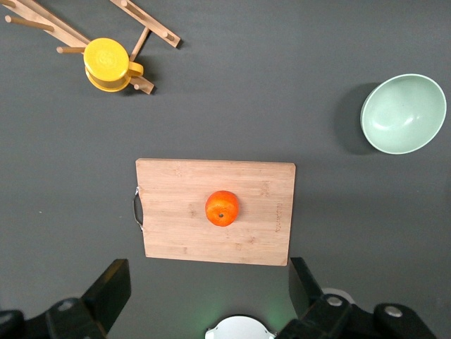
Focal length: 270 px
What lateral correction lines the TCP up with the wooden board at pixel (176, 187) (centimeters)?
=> left by 9.9 centimeters
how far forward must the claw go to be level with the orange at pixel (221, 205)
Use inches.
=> 14.2 inches
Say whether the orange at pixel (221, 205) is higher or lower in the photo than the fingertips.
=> higher
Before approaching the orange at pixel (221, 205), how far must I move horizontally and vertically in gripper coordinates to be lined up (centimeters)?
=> left by 0.2 centimeters; down by 3.2 centimeters
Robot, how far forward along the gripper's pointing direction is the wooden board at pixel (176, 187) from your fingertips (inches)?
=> 16.5 inches
